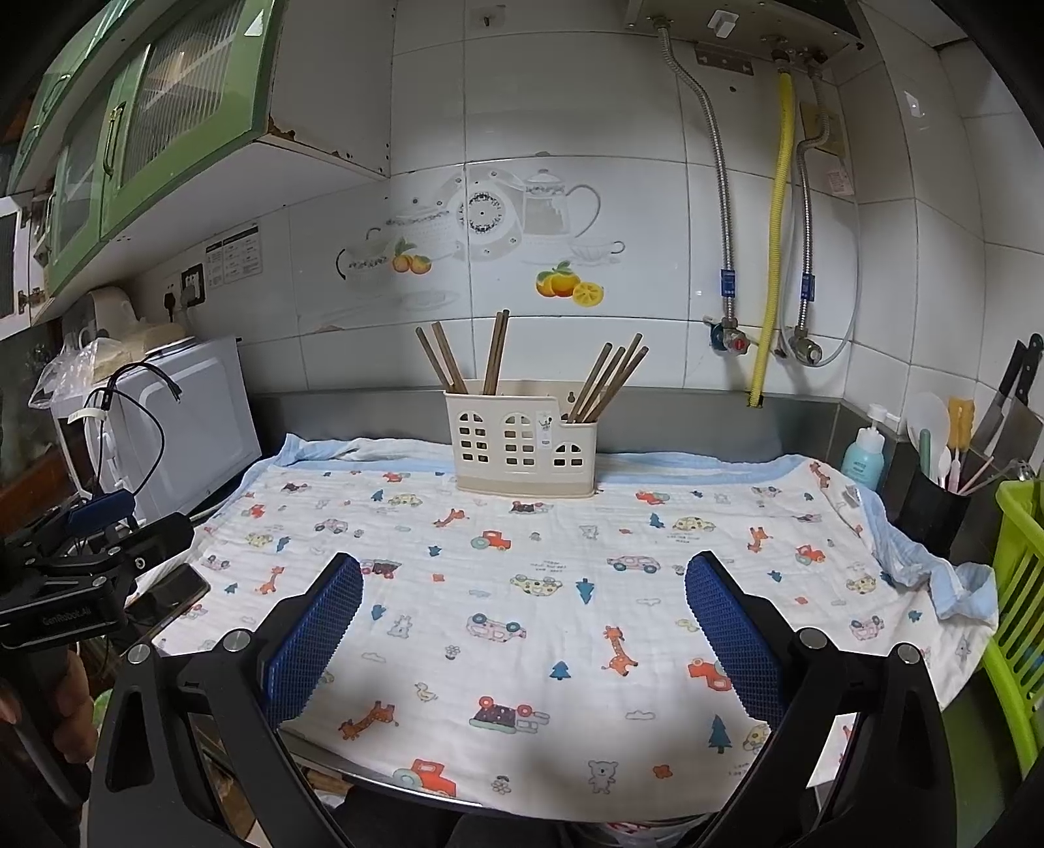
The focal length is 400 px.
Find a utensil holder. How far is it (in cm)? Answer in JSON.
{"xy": [516, 443], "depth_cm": 51.2}
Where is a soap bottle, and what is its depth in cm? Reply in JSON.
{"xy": [864, 457], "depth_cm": 41.6}
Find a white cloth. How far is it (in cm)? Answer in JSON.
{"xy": [545, 675], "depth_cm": 28.7}
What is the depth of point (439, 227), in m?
0.542
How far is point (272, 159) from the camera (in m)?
0.304
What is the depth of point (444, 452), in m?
0.641
